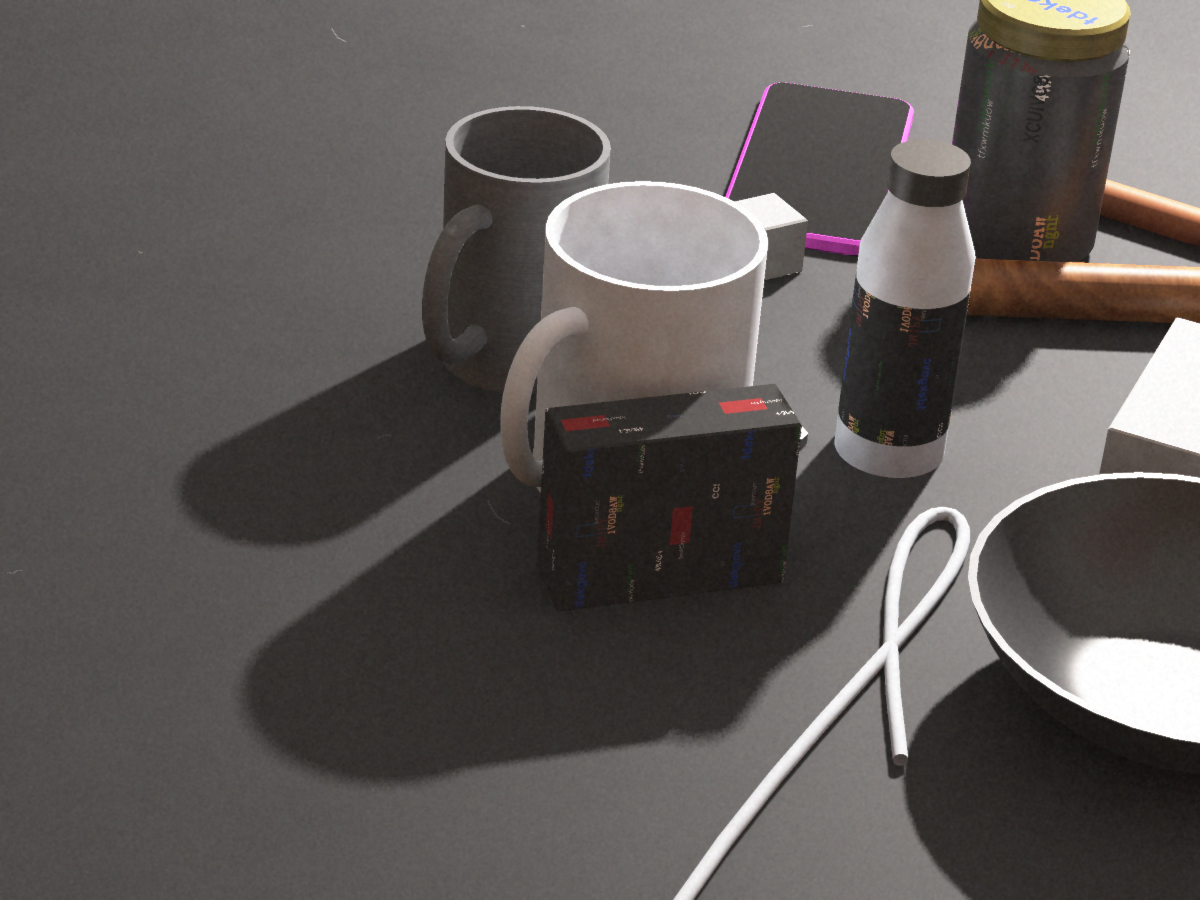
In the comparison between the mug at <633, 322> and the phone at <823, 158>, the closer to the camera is the mug.
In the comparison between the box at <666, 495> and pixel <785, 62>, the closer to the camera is the box at <666, 495>.
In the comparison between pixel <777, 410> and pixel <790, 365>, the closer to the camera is pixel <777, 410>.
